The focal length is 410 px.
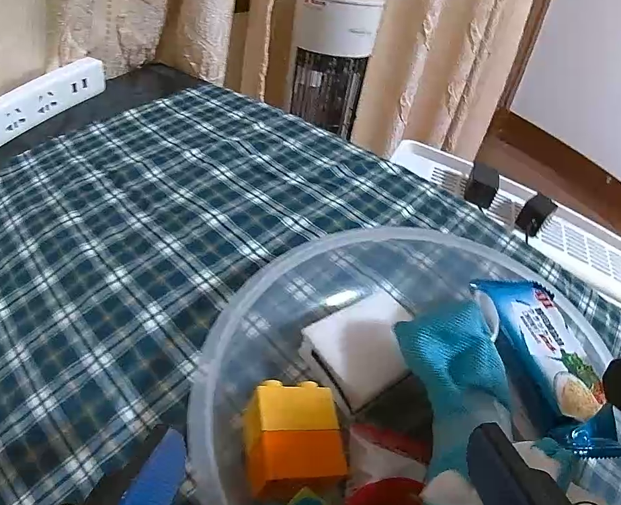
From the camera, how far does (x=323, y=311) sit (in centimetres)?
22.3

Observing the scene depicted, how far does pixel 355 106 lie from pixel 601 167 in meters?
2.166

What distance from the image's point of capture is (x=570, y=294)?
26.1 cm

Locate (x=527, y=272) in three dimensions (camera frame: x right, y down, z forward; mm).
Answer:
(131, 8, 227)

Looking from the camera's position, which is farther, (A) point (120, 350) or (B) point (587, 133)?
(B) point (587, 133)

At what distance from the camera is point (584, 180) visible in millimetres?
2106

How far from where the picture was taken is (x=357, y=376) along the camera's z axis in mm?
170

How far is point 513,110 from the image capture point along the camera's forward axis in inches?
87.71

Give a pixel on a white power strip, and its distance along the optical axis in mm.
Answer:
(31, 119), 354 mm

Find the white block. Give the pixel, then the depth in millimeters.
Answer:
(360,344), 182 millimeters

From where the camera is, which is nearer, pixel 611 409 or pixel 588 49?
pixel 611 409

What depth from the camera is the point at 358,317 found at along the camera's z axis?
19.3 cm

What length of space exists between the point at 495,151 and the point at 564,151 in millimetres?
470

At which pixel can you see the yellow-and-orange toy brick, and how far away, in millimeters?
[293, 435], 141 millimeters

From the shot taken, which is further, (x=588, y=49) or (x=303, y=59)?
(x=588, y=49)

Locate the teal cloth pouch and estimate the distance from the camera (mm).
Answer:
[454,381], 149 mm

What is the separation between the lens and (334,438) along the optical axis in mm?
145

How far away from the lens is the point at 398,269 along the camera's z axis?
0.815 ft

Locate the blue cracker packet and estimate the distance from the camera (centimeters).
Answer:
(548, 354), 16.3 centimeters

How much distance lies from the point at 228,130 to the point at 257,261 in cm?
17.2

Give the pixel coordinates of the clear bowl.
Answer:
(219, 354)

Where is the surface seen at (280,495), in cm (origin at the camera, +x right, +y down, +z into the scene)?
(-1.2, 9.0, 13.6)

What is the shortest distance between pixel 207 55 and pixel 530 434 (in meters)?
0.504
